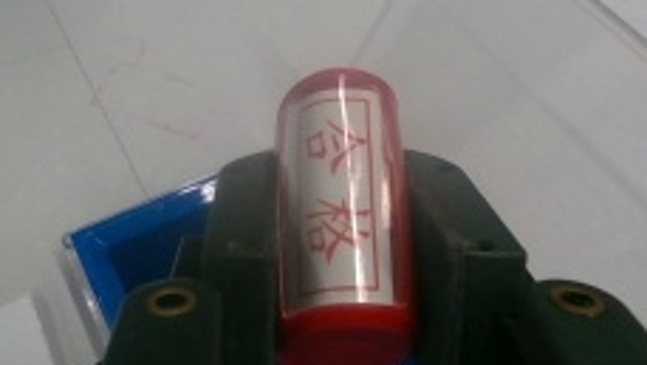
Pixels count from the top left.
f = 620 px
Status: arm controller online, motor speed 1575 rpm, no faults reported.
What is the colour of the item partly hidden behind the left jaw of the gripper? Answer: Blue
Find out if point x=9, y=258 is farther than 95mm from the camera
Yes or no? Answer: Yes.
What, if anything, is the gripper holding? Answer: A red stamp with a white label
Say the depth of the red cylindrical stamp at x=340, y=224. Report lengths in mm. Answer: The distance from the camera to the red cylindrical stamp at x=340, y=224 comes out to 89mm.
Is it point x=634, y=236 or point x=331, y=338 that's closer to the camera? Answer: Of point x=634, y=236 and point x=331, y=338, the shallower in depth is point x=331, y=338.
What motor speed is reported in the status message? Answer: The reported motor speed is 1575 rpm.
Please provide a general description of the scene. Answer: A dark gripper with two jaws holds a rounded red object bearing a white label with red Chinese characters. Beneath it is a pale, whitish surface with faint lines and a few reddish marks. A blue item with a clear edge is partly visible behind the gripper on the left.
